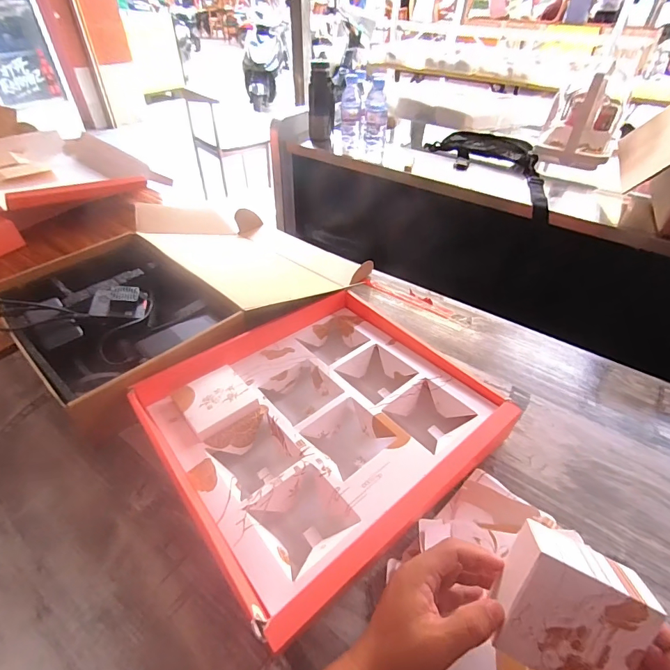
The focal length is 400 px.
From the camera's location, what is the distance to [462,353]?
66.0 cm

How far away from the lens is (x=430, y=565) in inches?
12.87

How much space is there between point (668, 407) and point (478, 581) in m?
0.441

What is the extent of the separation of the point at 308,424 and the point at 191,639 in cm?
24.2

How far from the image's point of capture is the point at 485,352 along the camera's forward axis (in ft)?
2.174

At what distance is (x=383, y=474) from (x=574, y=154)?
1062 mm

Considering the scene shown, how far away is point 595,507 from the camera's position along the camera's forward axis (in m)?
0.469

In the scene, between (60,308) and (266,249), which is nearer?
(60,308)

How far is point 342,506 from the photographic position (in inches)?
16.92

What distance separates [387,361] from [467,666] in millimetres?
362

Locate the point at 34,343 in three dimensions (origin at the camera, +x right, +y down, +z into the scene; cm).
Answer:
(-45.4, 1.2, 59.8)

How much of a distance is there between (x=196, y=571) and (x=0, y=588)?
0.197m

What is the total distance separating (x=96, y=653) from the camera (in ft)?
1.196

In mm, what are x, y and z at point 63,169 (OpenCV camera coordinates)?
(-796, -484, 1158)

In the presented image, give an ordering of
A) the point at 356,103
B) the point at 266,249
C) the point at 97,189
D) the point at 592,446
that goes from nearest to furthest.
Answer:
1. the point at 592,446
2. the point at 266,249
3. the point at 97,189
4. the point at 356,103

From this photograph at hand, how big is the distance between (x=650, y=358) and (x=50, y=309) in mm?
1426

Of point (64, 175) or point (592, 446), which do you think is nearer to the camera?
point (592, 446)

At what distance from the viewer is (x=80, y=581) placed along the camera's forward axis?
0.407 metres

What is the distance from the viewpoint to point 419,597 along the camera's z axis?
308 mm

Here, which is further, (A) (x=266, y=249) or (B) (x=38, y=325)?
(A) (x=266, y=249)

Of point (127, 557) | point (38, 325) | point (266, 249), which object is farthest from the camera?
point (266, 249)

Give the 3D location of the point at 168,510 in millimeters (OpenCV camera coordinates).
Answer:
(-195, 205, 463)

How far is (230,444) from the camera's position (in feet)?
1.634
